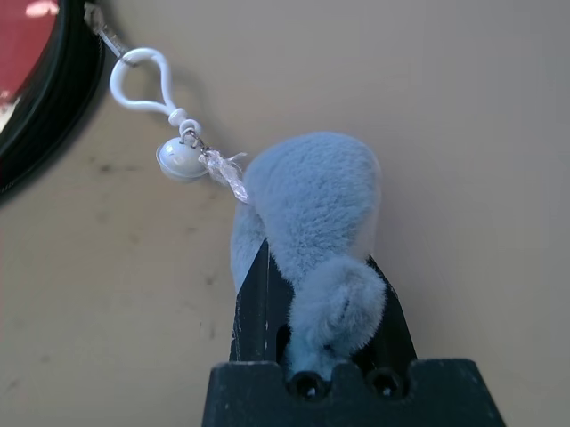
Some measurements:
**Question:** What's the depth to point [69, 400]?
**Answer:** 17 centimeters

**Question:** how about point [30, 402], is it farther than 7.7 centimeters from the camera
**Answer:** yes

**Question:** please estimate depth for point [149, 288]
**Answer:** 18 centimeters

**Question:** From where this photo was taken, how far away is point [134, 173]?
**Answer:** 18 centimeters

